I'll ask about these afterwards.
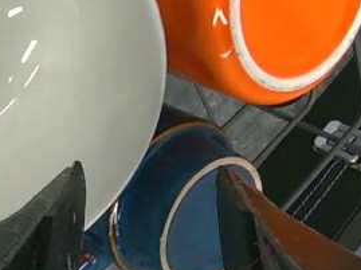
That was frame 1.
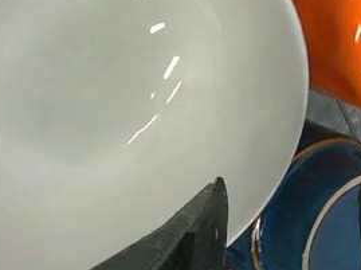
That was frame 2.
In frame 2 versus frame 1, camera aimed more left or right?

Left.

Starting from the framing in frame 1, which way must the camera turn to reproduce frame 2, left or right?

Left.

